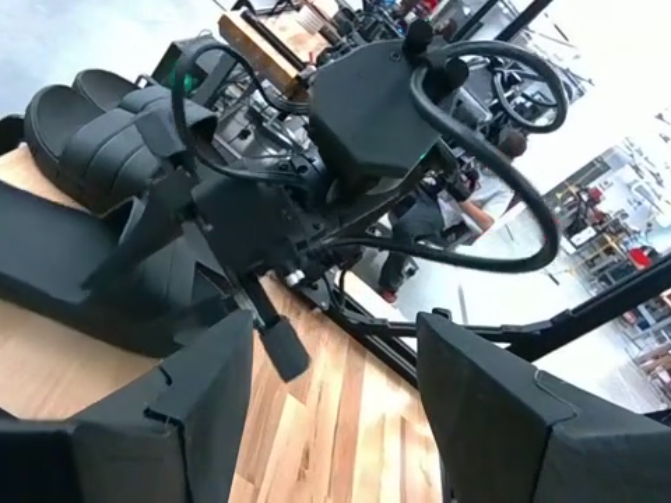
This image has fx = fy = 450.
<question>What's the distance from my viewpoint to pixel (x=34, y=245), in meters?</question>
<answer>Depth: 0.320 meters.</answer>
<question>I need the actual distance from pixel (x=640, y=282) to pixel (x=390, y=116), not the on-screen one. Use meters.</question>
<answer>It's about 0.640 meters.</answer>
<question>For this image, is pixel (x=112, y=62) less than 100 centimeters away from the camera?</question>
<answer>no</answer>
